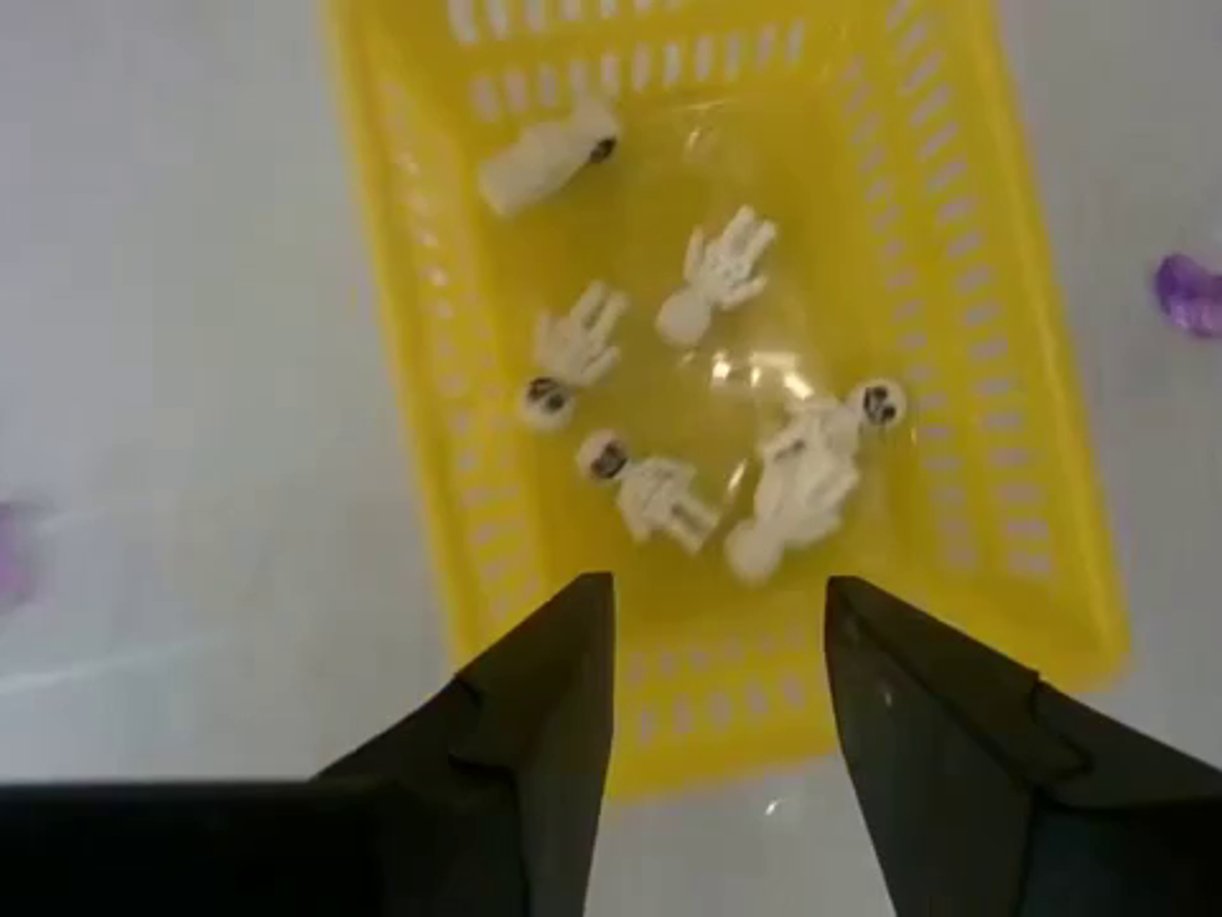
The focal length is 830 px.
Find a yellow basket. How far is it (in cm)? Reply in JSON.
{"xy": [849, 90], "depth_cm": 18.3}
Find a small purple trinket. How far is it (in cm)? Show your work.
Position in the image: (1197, 294)
Edge pixels: (1199, 337), (1211, 272)
Apparent size = sqrt((1211 - 1199)^2 + (337 - 272)^2) = 66 px
True size ≈ 1.6 cm
Distance = focal length * true size / apparent size = 830 * 1.6 / 66 = 20.1 cm
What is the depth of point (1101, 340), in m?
0.20
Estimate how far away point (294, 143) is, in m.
0.19
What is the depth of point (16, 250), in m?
0.19
